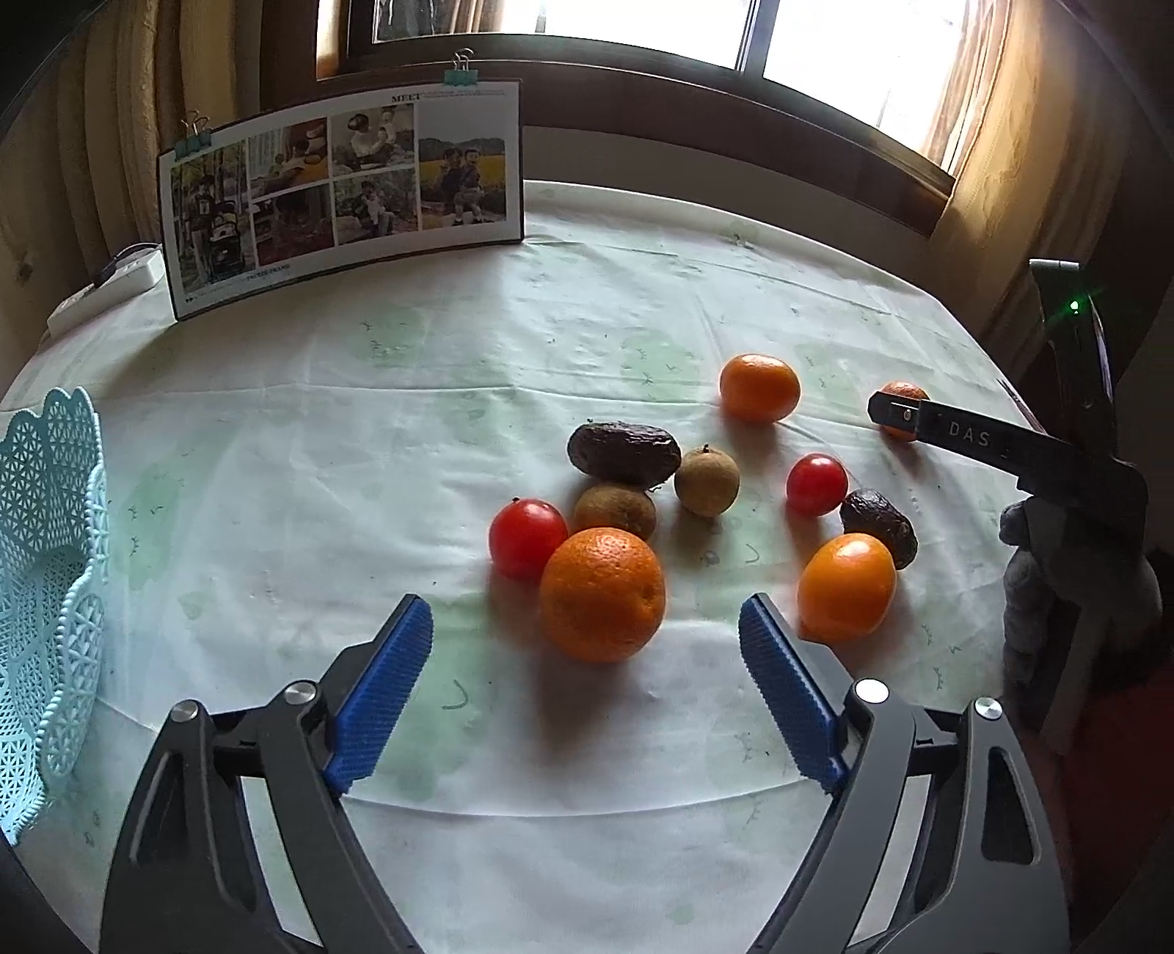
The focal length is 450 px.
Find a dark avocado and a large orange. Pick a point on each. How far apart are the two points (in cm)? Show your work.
Dark avocado: pixel (617, 452), depth ≈ 15.8 cm
Large orange: pixel (601, 591), depth ≈ 11.6 cm
Gap in the image plane ≈ 4.0 cm
Depth gap = 15.8 - 11.6 = 4.2 cm
Straight-line distance = √(gap in the image plane² + depth gap²) = √(4.0² + 4.2²) = 5.8 cm
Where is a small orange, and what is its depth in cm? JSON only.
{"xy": [850, 577], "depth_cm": 13.2}
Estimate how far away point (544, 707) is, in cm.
12.5
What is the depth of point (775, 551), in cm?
17.3
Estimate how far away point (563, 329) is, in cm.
24.8
